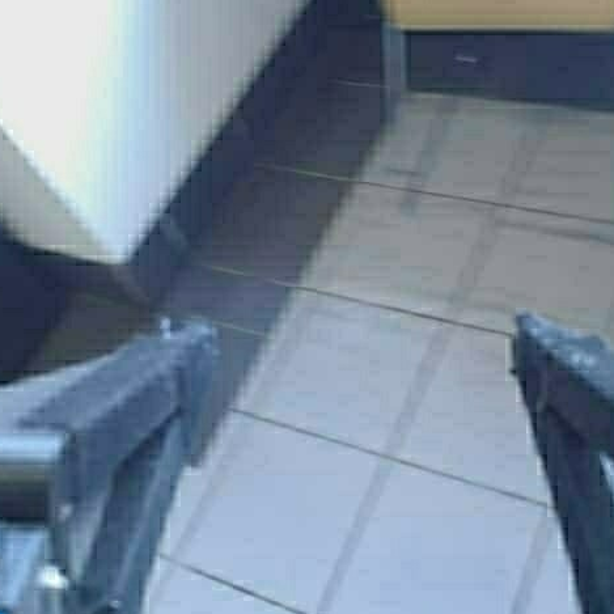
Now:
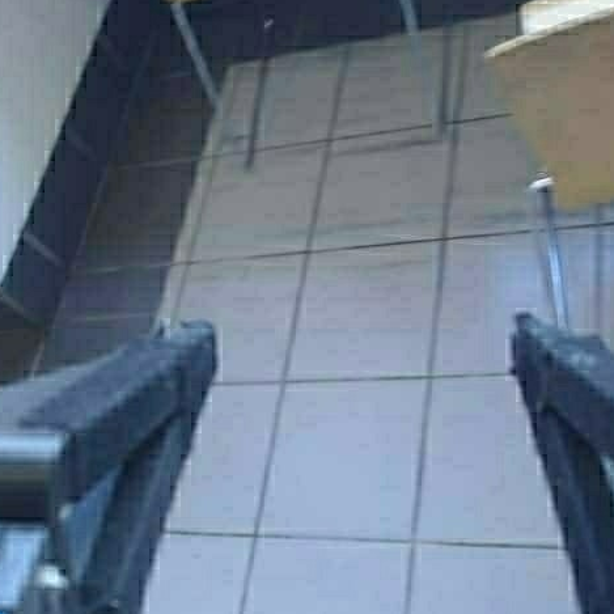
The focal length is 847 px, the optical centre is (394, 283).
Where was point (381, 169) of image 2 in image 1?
[551, 256]
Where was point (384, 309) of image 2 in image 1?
[518, 413]
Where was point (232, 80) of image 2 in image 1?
[408, 109]
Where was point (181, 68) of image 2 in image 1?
[358, 77]
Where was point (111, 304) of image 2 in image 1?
[224, 310]
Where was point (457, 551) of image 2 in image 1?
out of view
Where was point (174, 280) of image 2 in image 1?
[296, 306]
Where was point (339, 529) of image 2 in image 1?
out of view
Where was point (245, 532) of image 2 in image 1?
[305, 613]
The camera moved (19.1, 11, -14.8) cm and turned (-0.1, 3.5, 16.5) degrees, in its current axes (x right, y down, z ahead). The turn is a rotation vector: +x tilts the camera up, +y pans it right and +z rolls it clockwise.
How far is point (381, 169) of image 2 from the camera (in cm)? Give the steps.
Same point in image 1: (551, 256)
Lens distortion: small
Corrected for the turn = (551, 256) rotated by (0.1, -3.5, -16.5) degrees = (485, 219)
Disparity in x = 485 − 381 = 104 px
Pixels from centre = 485 − 394 = 91 px
Depth = (focal length × move right − pixels from centre × move ahead) ÷ disparity = (847 × 19.1 − 91 × (-14.8)) ÷ 104 = (16177.7 − (-1346.8)) ÷ 104 = 17524.5 ÷ 104 = 168.5 cm
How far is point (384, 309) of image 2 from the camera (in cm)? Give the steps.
Same point in image 1: (518, 413)
Lens distortion: small
Corrected for the turn = (518, 413) rotated by (0.1, -3.5, -16.5) degrees = (497, 378)
Disparity in x = 497 − 384 = 113 px
Pixels from centre = 497 − 394 = 103 px
Depth = (focal length × move right − pixels from centre × move ahead) ÷ disparity = (847 × 19.1 − 103 × (-14.8)) ÷ 113 = (16177.7 − (-1524.4)) ÷ 113 = 17702.1 ÷ 113 = 156.7 cm
